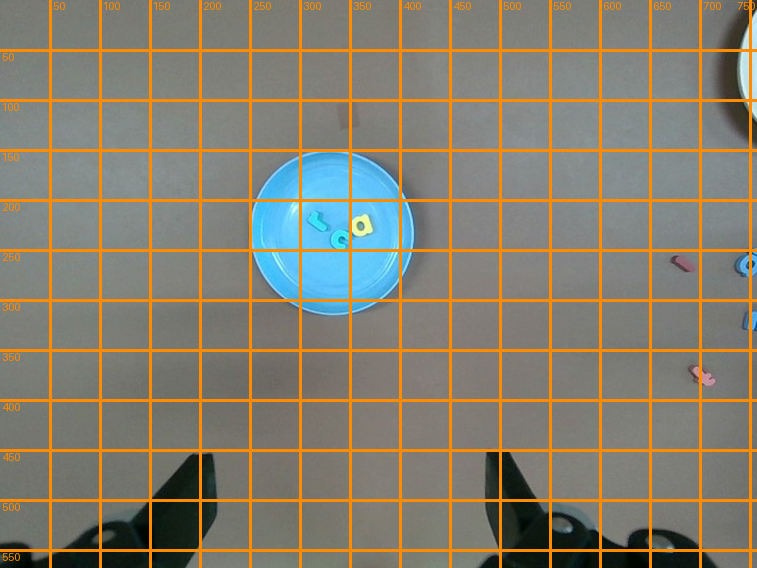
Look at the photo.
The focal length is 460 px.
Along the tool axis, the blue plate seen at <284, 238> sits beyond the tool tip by 0.415 metres.
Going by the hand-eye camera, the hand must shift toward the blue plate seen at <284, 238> up.
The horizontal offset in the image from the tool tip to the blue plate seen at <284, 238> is 0.112 metres left.
